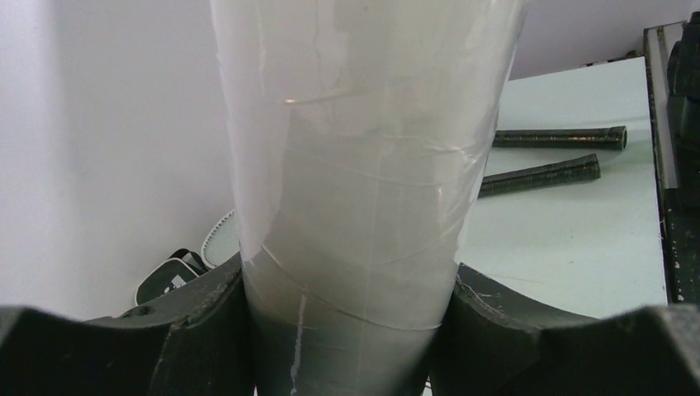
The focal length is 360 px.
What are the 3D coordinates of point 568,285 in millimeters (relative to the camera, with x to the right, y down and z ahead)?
(208, 84, 340)

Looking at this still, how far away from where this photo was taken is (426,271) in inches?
2.87

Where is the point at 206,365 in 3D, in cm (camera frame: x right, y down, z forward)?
(-2.9, 3.3, 6.9)

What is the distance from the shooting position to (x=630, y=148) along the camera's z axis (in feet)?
1.394

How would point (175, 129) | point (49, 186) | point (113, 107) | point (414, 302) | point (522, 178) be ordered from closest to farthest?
1. point (414, 302)
2. point (522, 178)
3. point (49, 186)
4. point (113, 107)
5. point (175, 129)

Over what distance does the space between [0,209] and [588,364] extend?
691 mm

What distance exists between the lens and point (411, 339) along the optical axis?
0.082m

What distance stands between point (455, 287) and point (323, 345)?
0.117 feet

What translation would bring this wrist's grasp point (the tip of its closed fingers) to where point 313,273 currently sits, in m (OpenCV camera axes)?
(-0.005, -0.003, -0.080)

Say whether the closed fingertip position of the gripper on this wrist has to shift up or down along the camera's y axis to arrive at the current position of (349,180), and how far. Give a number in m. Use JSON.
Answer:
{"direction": "up", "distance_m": 0.021}

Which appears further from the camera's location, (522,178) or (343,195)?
(522,178)

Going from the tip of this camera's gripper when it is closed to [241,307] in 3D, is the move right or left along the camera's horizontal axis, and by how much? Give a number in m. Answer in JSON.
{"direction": "left", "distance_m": 0.026}

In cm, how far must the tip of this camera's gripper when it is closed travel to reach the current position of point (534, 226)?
33.2

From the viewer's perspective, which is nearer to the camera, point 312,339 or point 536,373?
point 536,373

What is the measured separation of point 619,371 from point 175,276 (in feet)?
2.188

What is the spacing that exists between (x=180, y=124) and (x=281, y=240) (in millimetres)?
726

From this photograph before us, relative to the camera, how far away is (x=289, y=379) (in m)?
0.089

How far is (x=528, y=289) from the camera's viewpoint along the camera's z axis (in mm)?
353

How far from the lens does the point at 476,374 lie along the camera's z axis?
0.072 meters

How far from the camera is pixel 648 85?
49.0cm

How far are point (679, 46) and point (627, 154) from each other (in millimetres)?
137

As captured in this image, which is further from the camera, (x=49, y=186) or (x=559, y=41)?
(x=559, y=41)

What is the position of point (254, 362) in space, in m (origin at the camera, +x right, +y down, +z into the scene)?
(-0.028, 0.047, 0.100)

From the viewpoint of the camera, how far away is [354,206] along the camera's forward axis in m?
0.062

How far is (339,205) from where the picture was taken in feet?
0.203

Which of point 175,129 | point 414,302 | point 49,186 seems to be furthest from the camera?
point 175,129

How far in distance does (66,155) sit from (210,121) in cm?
26.5
